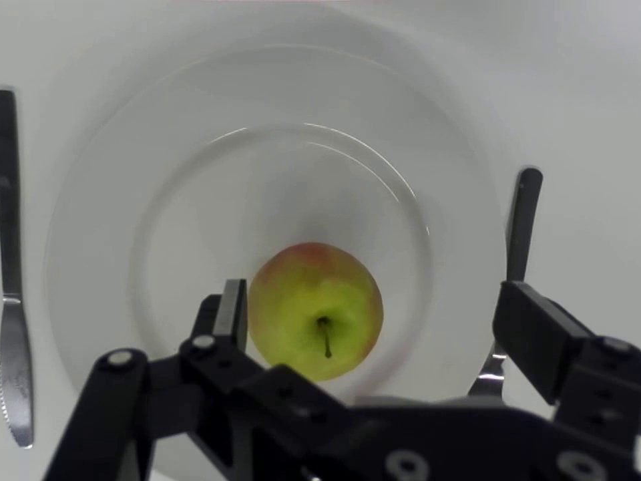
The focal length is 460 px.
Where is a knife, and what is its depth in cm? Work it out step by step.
Location: (11, 260)
Endpoints: (2, 89), (19, 446)
Span in the image = √((19 - 2)² + (446 - 89)²) = 357 px
True span ≈ 20.4 cm
Depth = focal length · true span / span in the image = 460 · 20.4 / 357 = 26.3 cm
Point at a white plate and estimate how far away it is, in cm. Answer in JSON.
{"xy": [272, 73], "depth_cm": 25.7}
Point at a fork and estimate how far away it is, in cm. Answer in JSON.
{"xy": [521, 224], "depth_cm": 29.4}
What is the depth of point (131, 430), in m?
0.088
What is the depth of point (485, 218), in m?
0.282
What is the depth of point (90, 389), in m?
0.098
